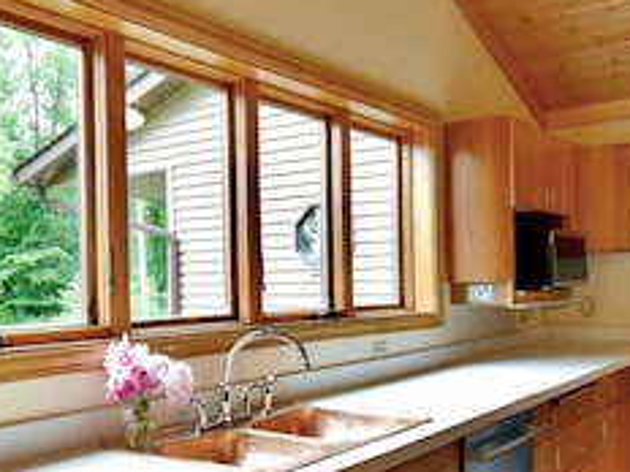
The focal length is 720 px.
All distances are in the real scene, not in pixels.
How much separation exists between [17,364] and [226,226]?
110 cm

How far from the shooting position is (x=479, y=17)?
169 inches

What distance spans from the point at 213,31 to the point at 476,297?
6.87 ft

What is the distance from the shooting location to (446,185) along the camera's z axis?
3.77 meters

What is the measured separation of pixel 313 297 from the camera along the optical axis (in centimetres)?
313

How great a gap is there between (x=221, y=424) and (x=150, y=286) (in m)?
0.53

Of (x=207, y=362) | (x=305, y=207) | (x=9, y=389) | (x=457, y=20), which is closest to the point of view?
(x=9, y=389)

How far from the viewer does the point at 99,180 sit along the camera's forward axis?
204cm

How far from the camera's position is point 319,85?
9.62 ft

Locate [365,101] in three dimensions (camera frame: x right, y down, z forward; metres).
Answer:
(0.20, -0.58, 3.25)

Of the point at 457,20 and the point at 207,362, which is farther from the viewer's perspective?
the point at 457,20

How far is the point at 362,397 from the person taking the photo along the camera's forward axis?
2660 mm

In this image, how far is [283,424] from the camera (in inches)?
88.6

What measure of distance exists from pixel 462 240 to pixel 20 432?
2555 millimetres

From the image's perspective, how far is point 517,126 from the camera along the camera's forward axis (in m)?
3.80

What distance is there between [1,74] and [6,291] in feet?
1.90

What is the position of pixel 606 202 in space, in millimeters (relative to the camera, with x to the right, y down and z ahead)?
(1731, -183, 4622)

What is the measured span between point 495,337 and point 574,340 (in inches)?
32.9

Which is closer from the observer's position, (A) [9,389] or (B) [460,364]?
(A) [9,389]

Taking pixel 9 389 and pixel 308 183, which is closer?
pixel 9 389

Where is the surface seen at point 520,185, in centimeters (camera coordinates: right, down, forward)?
(100, -24, 378)

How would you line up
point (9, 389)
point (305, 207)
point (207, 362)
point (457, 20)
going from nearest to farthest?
point (9, 389) < point (207, 362) < point (305, 207) < point (457, 20)

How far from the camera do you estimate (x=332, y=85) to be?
3.00 metres
